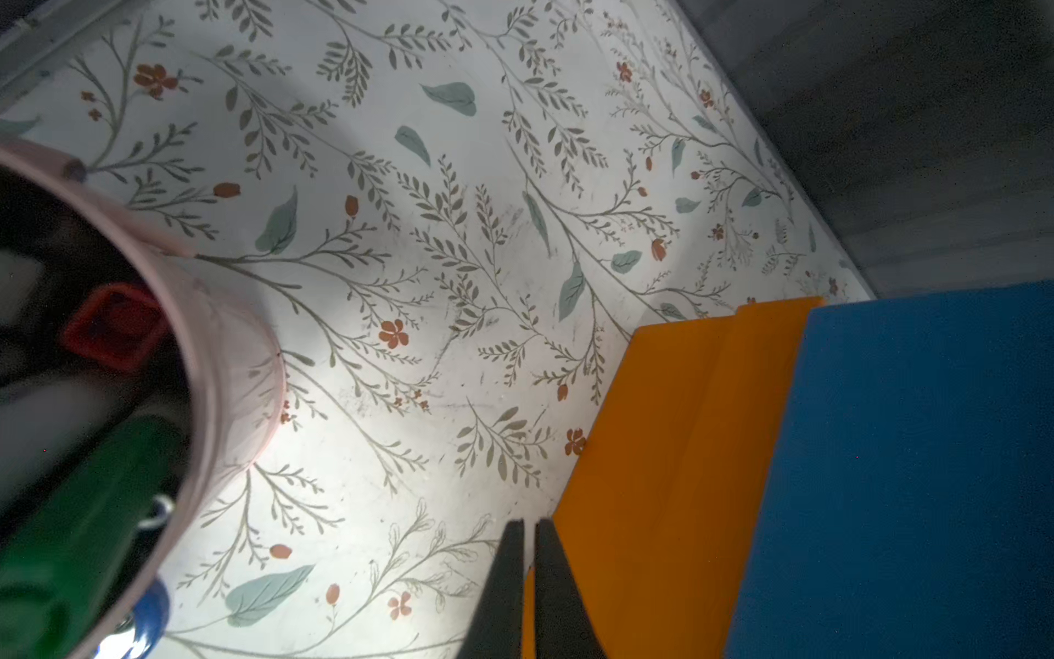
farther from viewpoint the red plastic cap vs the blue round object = the blue round object
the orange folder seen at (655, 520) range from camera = 0.167 metres
